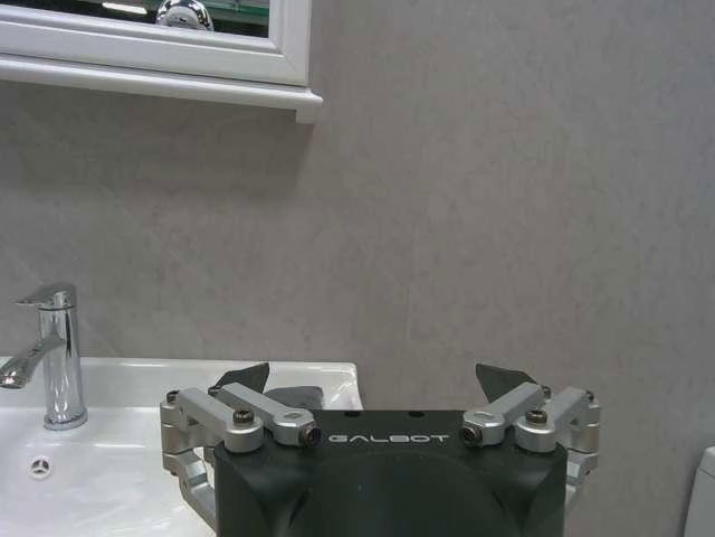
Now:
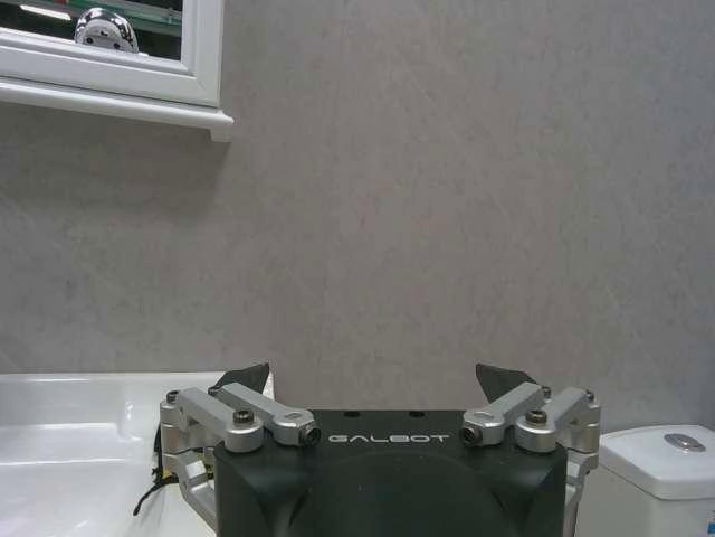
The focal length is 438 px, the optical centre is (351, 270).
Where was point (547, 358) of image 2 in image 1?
[655, 357]
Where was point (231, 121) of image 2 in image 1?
[320, 100]
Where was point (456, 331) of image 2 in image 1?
[551, 325]
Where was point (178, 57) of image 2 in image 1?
[265, 35]
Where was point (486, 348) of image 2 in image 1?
[584, 344]
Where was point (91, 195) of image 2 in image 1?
[178, 182]
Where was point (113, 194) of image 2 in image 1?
[199, 180]
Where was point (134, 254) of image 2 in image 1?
[220, 242]
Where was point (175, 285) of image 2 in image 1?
[260, 273]
